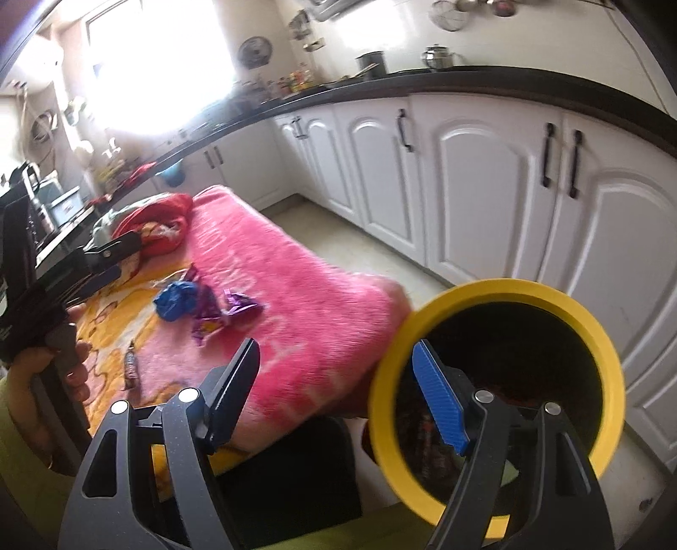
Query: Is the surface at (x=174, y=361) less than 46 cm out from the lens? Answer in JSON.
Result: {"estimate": true}
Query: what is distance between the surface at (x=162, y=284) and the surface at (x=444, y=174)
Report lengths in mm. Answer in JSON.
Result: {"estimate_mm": 683}
